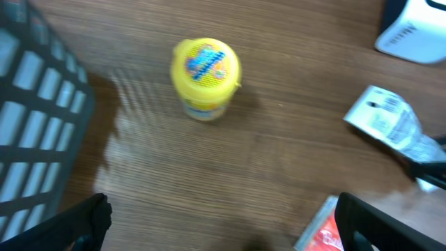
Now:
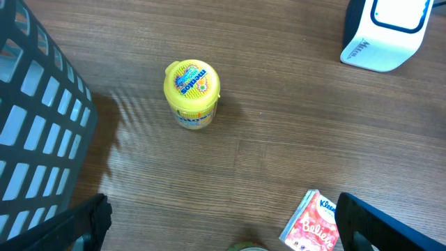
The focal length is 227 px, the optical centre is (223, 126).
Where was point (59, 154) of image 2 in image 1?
[46, 146]
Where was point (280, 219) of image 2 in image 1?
[296, 226]
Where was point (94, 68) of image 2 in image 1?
[91, 44]
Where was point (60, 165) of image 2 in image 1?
[48, 159]
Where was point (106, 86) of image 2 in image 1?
[105, 66]
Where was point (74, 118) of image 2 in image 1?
[63, 104]
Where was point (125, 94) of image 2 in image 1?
[126, 76]
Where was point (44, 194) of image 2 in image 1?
[25, 195]
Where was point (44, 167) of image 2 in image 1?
[27, 163]
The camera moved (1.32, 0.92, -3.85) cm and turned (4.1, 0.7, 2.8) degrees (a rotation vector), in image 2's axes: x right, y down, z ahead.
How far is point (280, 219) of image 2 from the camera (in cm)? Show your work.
In image 1: (296, 226)
Lens distortion: small
Without the rotation = (296, 226) rotated by (-4.1, -0.7, -2.8) degrees = (301, 242)
Shift in y = 242 − 219 = 23 px
Pixels from centre = 242 − 126 = 116 px
Depth = (focal length × move down − pixels from centre × move ahead) ÷ shift = (227 × 0.92 − 116 × (-3.85)) ÷ 23 = (208.84 − (-446.6)) ÷ 23 = 655.44 ÷ 23 = 28.5 cm
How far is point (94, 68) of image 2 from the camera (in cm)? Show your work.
In image 1: (91, 44)
Lens distortion: small
Without the rotation = (91, 44) rotated by (-4.1, -0.7, -2.8) degrees = (87, 68)
Shift in x = 87 − 94 = -7 px, too small to triangulate
Estimated depth ≈ 31.7 cm
